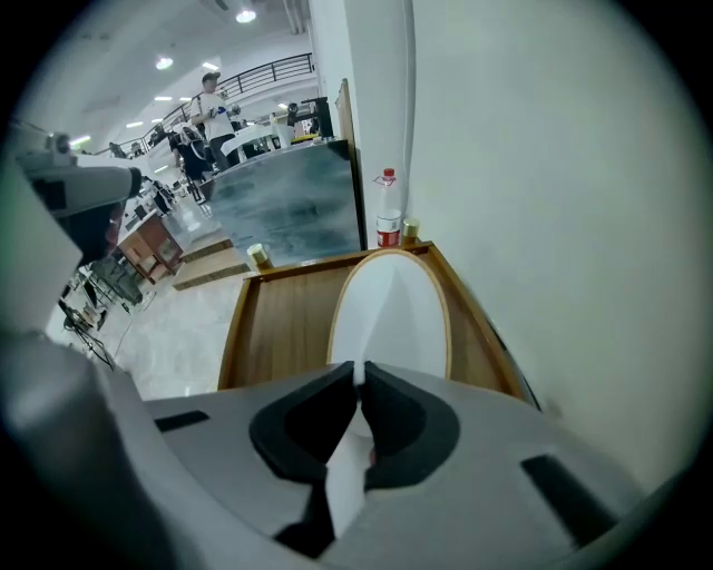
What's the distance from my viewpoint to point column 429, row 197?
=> 435 millimetres
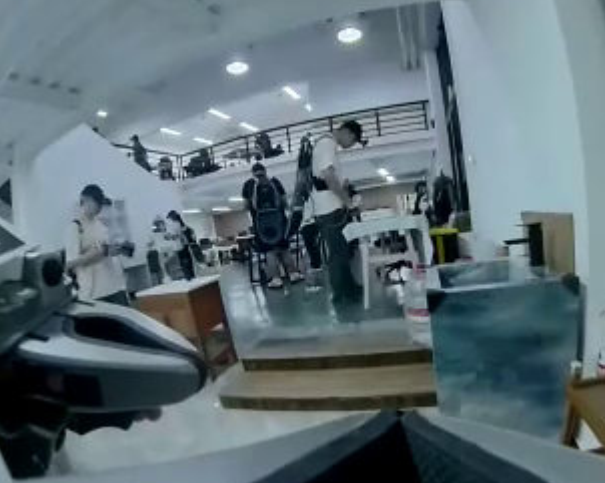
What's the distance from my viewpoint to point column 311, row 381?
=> 1912 millimetres
